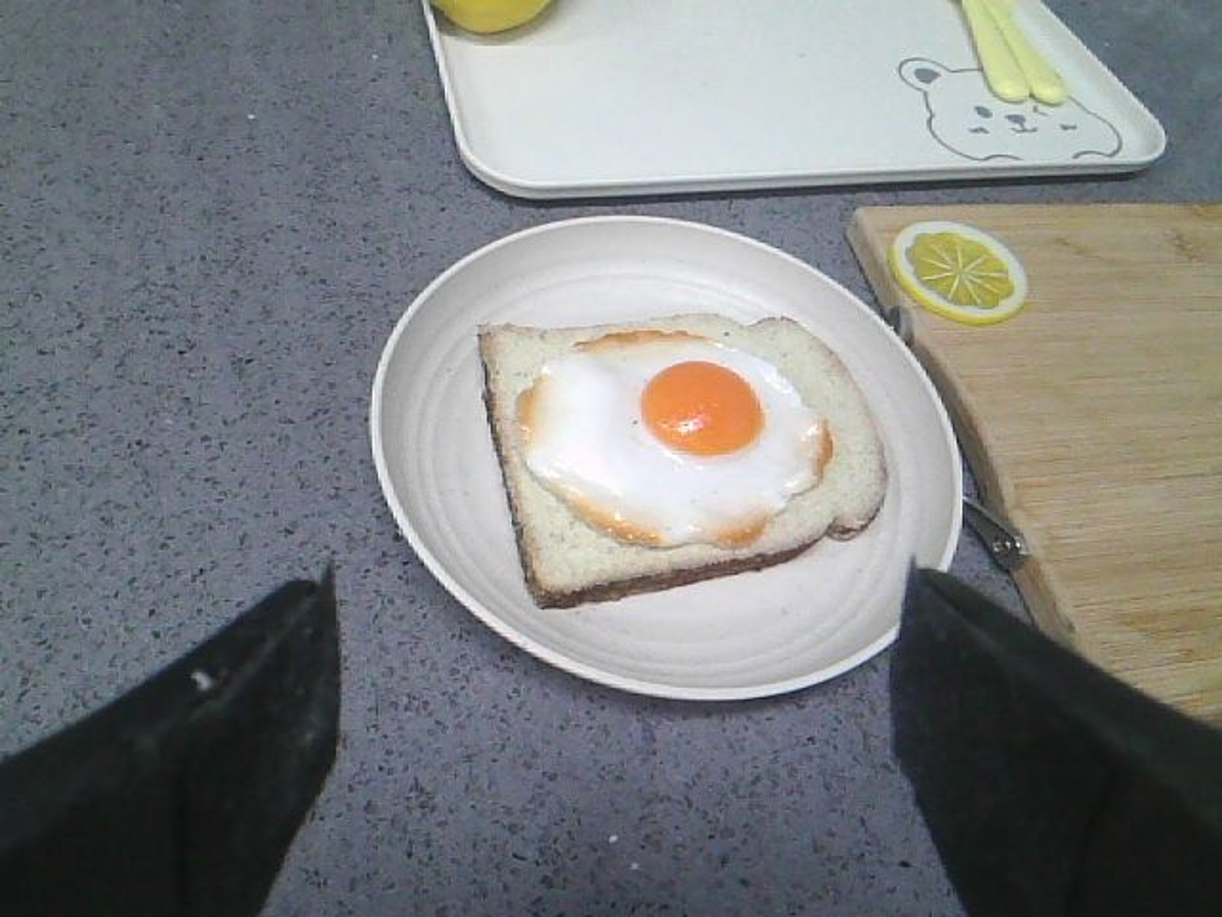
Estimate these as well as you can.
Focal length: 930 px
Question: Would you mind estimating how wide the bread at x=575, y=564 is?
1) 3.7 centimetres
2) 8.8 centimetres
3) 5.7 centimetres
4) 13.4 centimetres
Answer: 4) 13.4 centimetres

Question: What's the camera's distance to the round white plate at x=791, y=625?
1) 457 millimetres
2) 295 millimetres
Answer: 2) 295 millimetres

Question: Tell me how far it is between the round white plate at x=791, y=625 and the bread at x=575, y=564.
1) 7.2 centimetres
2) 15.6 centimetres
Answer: 1) 7.2 centimetres

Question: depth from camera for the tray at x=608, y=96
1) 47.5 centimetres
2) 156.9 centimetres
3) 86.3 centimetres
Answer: 1) 47.5 centimetres

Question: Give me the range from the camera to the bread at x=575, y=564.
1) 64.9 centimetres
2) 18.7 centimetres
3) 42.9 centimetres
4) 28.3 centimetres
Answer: 4) 28.3 centimetres

